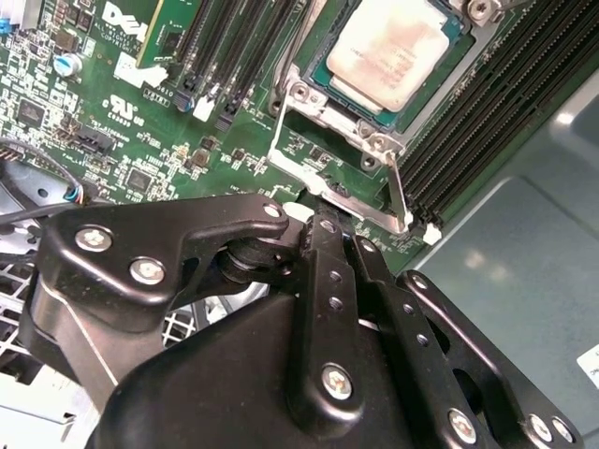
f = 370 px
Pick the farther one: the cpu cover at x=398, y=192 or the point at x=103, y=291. cpu cover at x=398, y=192
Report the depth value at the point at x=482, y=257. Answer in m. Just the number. 0.186
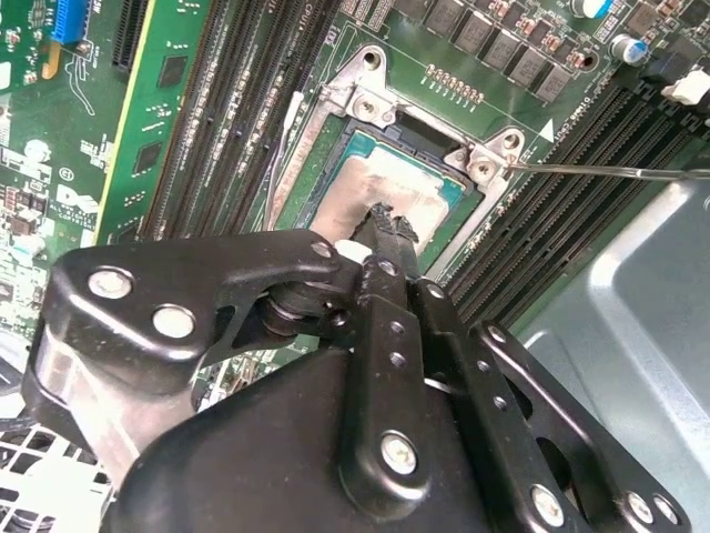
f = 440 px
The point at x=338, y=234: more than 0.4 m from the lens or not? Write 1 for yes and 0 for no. 0
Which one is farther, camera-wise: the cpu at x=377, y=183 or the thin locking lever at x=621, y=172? cpu
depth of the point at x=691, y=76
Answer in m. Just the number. 0.127
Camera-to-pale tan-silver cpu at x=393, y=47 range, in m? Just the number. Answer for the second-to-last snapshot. 0.160
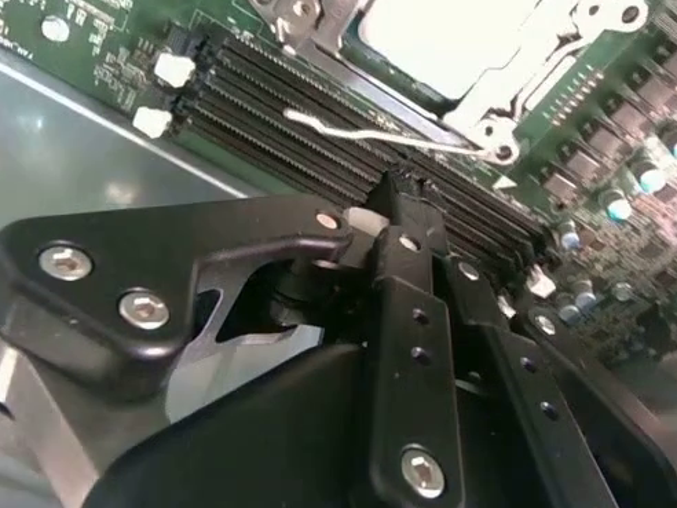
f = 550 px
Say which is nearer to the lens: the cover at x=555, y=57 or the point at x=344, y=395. point at x=344, y=395
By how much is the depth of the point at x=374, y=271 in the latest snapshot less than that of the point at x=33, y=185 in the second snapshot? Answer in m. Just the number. 0.059
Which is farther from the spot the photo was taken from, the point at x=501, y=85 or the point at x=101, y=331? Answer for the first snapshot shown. point at x=501, y=85
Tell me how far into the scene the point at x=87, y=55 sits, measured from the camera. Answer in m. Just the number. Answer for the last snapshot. 0.180
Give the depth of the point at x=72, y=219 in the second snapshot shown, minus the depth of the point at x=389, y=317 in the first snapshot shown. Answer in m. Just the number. 0.085
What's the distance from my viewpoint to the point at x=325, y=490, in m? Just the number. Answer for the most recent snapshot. 0.064
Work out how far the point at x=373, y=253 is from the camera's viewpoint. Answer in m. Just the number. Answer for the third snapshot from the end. 0.127
